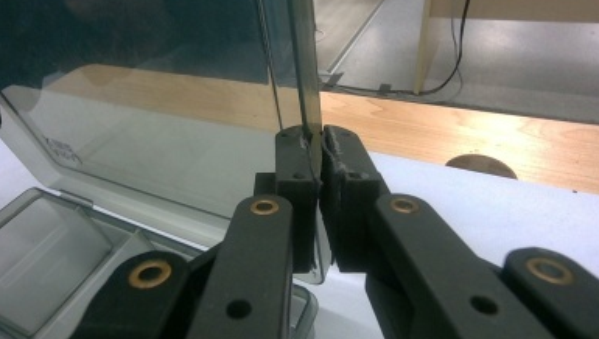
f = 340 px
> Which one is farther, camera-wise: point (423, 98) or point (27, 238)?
Point (423, 98).
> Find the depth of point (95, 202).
Approx. 0.211 m.
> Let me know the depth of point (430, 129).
Approx. 0.301 m.
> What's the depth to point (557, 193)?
Approx. 0.211 m.
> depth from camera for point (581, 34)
Approx. 1.685 m.
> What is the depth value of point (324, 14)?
Approx. 2.433 m.
